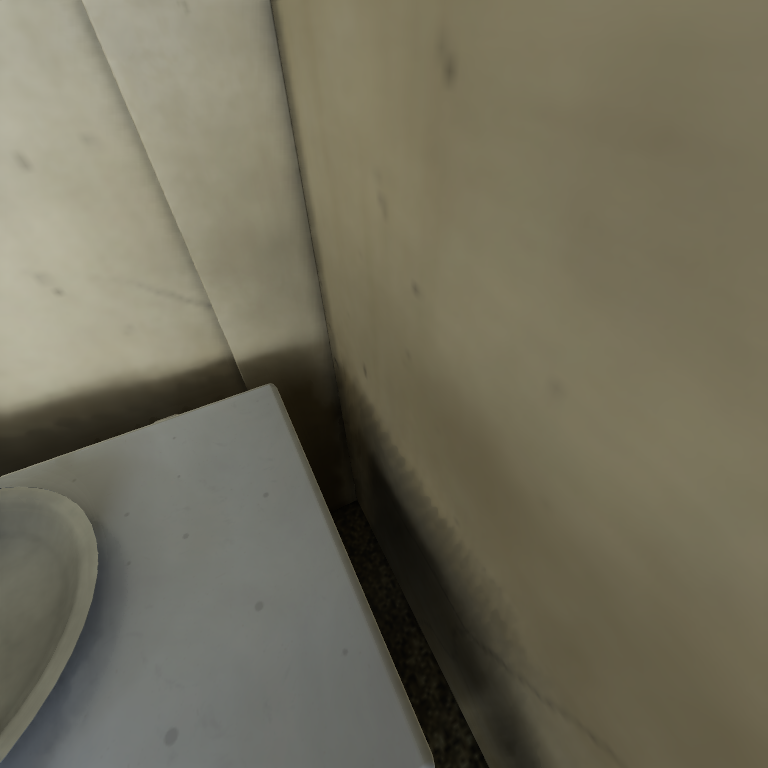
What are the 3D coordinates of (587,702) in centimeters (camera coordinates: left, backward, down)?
(-20.9, -37.7, 32.7)

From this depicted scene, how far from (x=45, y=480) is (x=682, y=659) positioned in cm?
83.2

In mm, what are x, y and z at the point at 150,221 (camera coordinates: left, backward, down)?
(385, -606, -268)

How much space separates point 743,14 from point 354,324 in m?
0.566

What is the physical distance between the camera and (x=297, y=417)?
1017 millimetres

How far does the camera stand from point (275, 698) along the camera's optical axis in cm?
40.0

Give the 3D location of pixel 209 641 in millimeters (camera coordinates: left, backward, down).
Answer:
(208, -438, 307)

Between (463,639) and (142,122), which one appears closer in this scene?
(142,122)

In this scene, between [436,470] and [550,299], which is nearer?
[550,299]

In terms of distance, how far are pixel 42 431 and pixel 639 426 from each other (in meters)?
0.997

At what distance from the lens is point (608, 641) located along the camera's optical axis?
31.0 centimetres

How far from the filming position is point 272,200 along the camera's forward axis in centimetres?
64.2

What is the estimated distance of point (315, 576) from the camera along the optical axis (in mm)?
485

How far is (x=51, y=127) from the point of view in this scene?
1.608 ft

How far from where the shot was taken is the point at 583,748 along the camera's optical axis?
421mm

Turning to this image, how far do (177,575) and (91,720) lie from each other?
0.147 meters

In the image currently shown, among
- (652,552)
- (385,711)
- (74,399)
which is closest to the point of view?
(652,552)

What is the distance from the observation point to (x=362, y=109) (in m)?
0.372

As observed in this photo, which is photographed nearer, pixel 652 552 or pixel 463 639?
pixel 652 552

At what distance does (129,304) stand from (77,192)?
18.8 centimetres

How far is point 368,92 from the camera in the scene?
351mm

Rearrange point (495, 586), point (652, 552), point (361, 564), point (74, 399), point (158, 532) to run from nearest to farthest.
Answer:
point (652, 552) < point (495, 586) < point (158, 532) < point (74, 399) < point (361, 564)

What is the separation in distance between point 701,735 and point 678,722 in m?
0.017
